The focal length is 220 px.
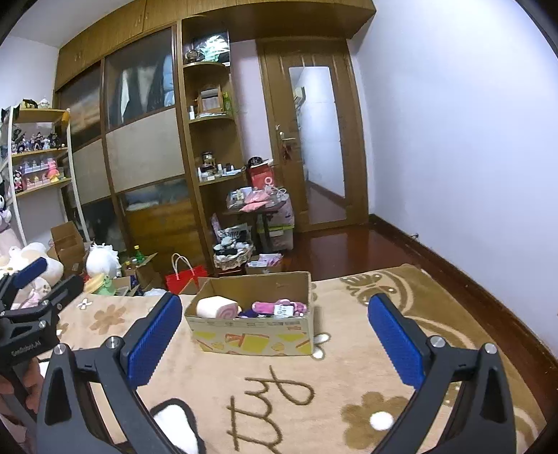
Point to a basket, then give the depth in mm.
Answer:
(233, 250), 1469 mm

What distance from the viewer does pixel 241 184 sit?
1658 mm

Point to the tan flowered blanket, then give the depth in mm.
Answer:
(312, 387), 300 mm

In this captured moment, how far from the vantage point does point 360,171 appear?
6.781 feet

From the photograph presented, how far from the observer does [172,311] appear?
0.298 feet

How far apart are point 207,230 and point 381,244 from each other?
1.419 m

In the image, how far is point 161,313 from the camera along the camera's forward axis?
0.082 metres

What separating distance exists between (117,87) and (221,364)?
1.951 metres

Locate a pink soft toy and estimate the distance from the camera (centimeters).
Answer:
(273, 307), 45.4 centimeters

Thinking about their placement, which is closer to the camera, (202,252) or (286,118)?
(202,252)

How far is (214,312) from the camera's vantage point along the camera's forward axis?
371mm

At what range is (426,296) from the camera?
464 mm

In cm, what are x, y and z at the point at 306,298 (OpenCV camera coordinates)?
(6.2, 16.3, 48.7)

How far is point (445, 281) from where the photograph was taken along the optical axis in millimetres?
1079

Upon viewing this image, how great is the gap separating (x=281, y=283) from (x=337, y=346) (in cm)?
18.7

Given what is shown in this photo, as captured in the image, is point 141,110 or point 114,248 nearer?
point 141,110

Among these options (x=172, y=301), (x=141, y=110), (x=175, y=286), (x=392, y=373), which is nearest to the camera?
(x=172, y=301)

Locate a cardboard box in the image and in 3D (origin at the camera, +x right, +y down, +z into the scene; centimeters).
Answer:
[255, 337], at (-4.3, 20.2, 37.1)

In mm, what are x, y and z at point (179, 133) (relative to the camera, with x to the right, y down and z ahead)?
(-656, -621, 1281)

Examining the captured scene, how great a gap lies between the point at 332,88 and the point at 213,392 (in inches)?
91.32

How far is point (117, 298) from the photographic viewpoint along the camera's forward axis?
2.040 ft
